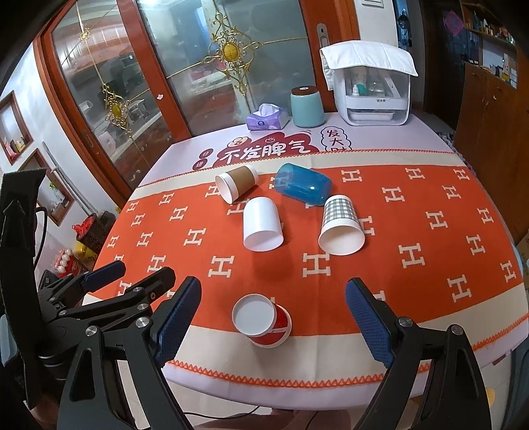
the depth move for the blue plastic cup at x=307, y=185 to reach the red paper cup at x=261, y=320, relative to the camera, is closer
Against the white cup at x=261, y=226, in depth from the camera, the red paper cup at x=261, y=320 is closer.
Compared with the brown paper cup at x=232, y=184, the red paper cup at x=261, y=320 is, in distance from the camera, closer.
